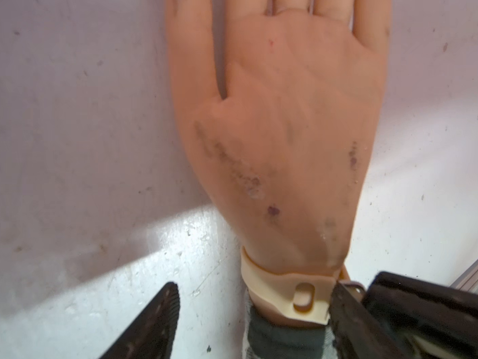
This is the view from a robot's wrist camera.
The separation between the fingertips and the watch seen at (287, 292) measures 2.3 cm.
